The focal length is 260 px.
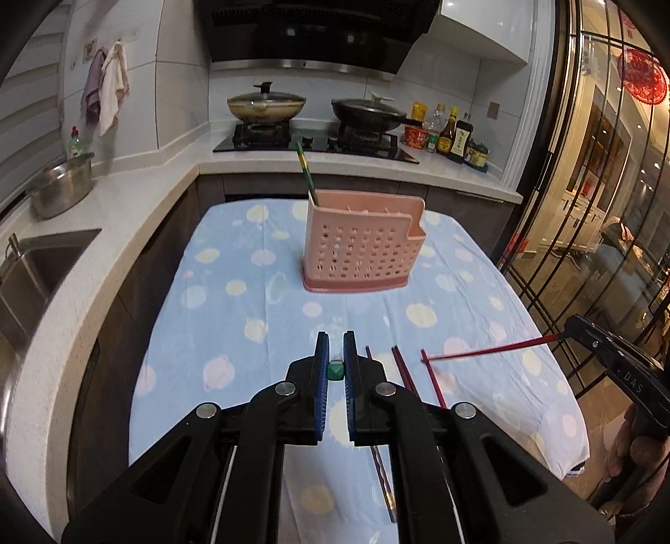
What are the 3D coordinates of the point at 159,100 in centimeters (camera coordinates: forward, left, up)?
(51.8, 54.3, 52.6)

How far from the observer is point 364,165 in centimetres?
77.0

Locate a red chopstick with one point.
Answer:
(490, 350)

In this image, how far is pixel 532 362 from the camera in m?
0.339

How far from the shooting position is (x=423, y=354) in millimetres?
339

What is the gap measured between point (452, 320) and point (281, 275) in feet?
0.976

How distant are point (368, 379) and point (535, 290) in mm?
1298

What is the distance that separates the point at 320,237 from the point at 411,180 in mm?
615

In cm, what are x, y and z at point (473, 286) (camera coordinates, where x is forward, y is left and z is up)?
(47.4, -28.3, -3.1)

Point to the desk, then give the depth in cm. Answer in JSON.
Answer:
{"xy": [234, 317], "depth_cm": 34.1}

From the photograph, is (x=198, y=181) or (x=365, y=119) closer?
(x=198, y=181)

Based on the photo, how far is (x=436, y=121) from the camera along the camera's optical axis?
1139 millimetres

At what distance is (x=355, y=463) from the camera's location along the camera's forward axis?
0.218 meters

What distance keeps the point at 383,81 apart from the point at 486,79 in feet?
2.024

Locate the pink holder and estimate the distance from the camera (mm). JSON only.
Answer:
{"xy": [362, 247], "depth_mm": 366}

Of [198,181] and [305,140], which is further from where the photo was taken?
[305,140]

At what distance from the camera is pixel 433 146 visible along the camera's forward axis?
3.737 ft

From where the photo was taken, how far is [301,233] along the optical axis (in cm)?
51.8

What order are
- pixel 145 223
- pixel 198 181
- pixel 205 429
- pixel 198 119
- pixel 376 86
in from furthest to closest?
pixel 376 86, pixel 198 119, pixel 198 181, pixel 145 223, pixel 205 429

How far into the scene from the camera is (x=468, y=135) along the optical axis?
3.246ft
